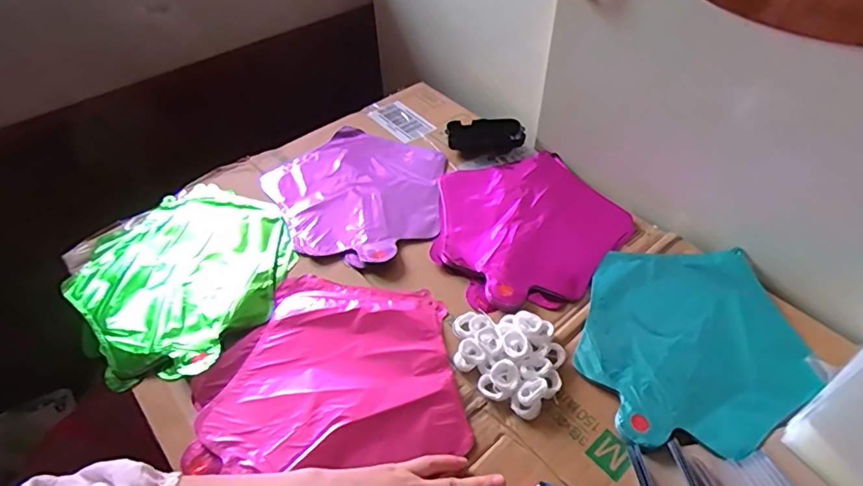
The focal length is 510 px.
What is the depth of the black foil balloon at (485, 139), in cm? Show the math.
Edge pixels: (447, 140), (525, 135)
Actual size: about 11.2 cm
Size in pixels = sqrt((525 - 447)^2 + (140 - 135)^2) = 78 px
Distance from the camera = focal length * actual size / size in pixels = 510 * 11.2 / 78 = 73.2 cm
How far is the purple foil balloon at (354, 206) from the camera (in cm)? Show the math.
Edge pixels: (261, 187), (439, 189)
Actual size: about 23.3 cm
Size in pixels = sqrt((439 - 261)^2 + (189 - 187)^2) = 178 px
Distance from the camera = focal length * actual size / size in pixels = 510 * 23.3 / 178 = 66.8 cm
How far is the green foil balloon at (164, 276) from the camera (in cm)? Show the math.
Edge pixels: (87, 325), (287, 226)
Actual size: about 25.4 cm
Size in pixels = sqrt((287 - 87)^2 + (325 - 226)^2) = 223 px
Distance from the camera = focal length * actual size / size in pixels = 510 * 25.4 / 223 = 58.1 cm
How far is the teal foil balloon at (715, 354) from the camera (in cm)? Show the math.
Edge pixels: (574, 368), (821, 368)
Actual size: about 24.7 cm
Size in pixels = 821 - 574 = 247 px
Distance from the camera = focal length * actual size / size in pixels = 510 * 24.7 / 247 = 51.0 cm
